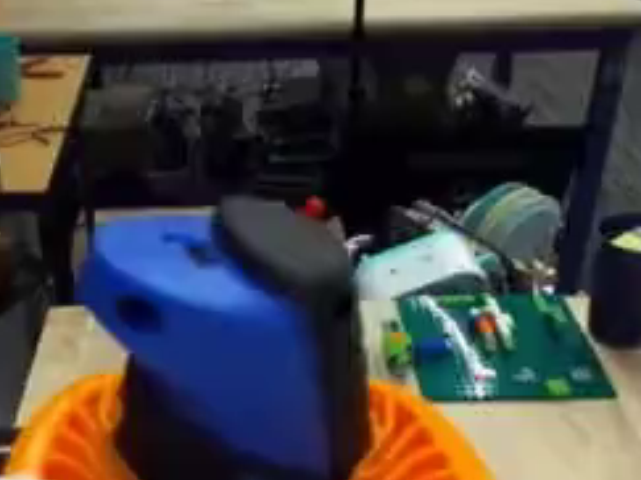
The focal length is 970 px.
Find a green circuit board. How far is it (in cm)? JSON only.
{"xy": [547, 367], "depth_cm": 86.3}
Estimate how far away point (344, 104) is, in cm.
265.5
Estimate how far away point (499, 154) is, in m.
2.294
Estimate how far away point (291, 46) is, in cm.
210.2
